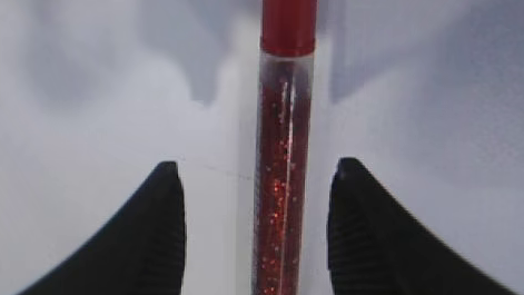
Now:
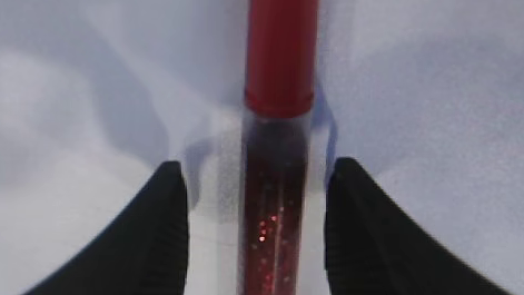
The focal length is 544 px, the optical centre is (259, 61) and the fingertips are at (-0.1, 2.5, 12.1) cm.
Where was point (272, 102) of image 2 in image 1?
[282, 45]
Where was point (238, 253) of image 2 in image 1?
[255, 178]
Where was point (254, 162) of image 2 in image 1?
[268, 94]
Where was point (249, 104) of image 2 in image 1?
[264, 46]
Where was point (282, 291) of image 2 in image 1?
[291, 209]
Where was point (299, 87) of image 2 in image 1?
[304, 34]
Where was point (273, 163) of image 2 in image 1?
[283, 96]
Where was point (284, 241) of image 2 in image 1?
[293, 165]
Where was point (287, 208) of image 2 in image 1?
[296, 136]
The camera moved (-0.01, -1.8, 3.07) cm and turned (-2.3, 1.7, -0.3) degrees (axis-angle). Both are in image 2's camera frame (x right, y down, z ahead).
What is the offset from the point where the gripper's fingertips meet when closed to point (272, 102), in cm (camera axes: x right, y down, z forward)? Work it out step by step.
Same point in image 1: (282, 45)
Lens distortion: small
Without the rotation = (282, 45) rotated by (2.3, -1.7, 0.3) degrees = (266, 23)
Shift in y = 23 - 102 = -79 px
Pixels from centre = 23 - 61 = -38 px
Depth = (focal length * move down - pixels from centre * move ahead) / shift = (544 * (-1.8) - (-38) * 3.07) / (-79) = (-979.2 - (-116.66)) / (-79) = -862.54 / (-79) = 10.9 cm
Right of the camera = (x - centre x) * depth / focal length = (272 - 259) * 10.9 / 544 = 0.3 cm
Down from the camera = (y - centre y) * depth / focal length = (102 - 61) * 10.9 / 544 = 0.8 cm
From the fingertips = (right, down, depth) - fingertips = (0.3, 0.8, 10.9) - (-0.1, 2.5, 12.1) = (0.4, -1.7, -1.2) cm
Between the fingers? no
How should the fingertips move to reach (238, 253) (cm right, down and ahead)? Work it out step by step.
Same point in image 1: (255, 178)
Lens distortion: small
Without the rotation = (255, 178) rotated by (2.3, -1.7, 0.3) degrees = (238, 155)
Shift in y = 155 - 253 = -98 px
Pixels from centre = 155 - 61 = 94 px
Depth = (focal length * move down - pixels from centre * move ahead) / shift = (544 * (-1.8) - 94 * 3.07) / (-98) = (-979.2 - 288.58) / (-98) = -1267.78 / (-98) = 12.9 cm
Right of the camera = (x - centre x) * depth / focal length = (238 - 259) * 12.9 / 544 = -0.5 cm
Down from the camera = (y - centre y) * depth / focal length = (253 - 61) * 12.9 / 544 = 4.6 cm
From the fingertips = (right, down, depth) - fingertips = (-0.5, 4.6, 12.9) - (-0.1, 2.5, 12.1) = (-0.4, 2.1, 0.8) cm
Between the fingers? no
